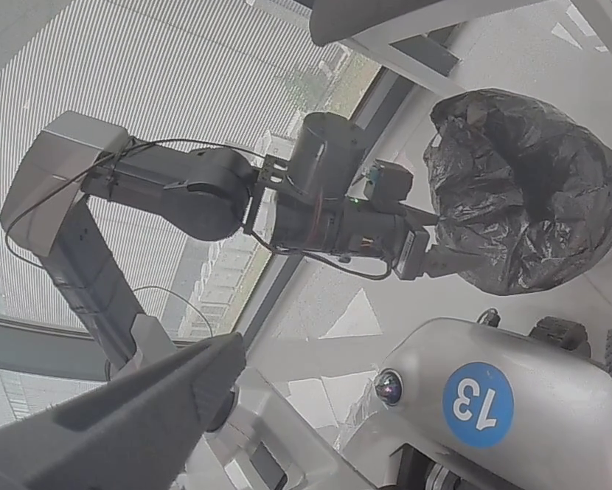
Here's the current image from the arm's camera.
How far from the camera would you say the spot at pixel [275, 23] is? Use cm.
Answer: Maybe 80 centimeters.
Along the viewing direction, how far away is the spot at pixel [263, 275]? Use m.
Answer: Estimated at 1.38 meters.
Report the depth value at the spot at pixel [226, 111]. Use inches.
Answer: 37 inches or so.
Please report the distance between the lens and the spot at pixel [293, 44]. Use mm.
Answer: Somewhere near 842 millimeters.
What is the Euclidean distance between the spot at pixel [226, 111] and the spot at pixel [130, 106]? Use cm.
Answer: Close to 24 centimeters.
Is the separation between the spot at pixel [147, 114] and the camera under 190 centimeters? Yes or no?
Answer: yes
